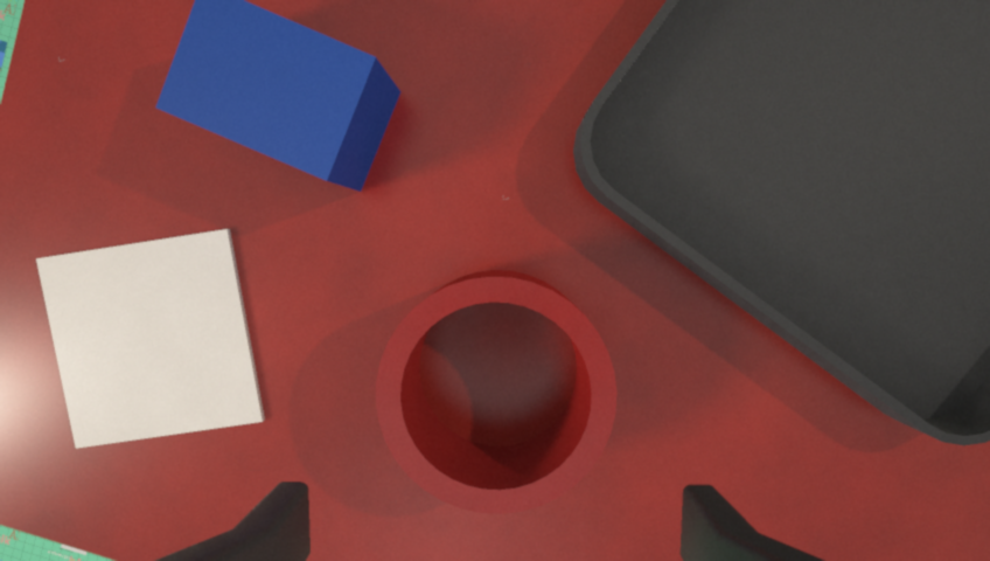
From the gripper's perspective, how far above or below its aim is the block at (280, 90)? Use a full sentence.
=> In the gripper's frame, the block at (280, 90) sits relative to its pointing line, up or down, at 12.2 cm up.
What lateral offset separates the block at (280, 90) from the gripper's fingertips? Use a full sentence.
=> The left/right displacement of the block at (280, 90) relative to the tool tip is 8.2 cm left.
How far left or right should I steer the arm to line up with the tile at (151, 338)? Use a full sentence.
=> Taken left-right from the claw, the tile at (151, 338) is located 16.6 cm left.
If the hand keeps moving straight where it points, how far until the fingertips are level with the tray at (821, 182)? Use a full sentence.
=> The remaining forward travel before the fingers are even with the tray is 13.1 cm.
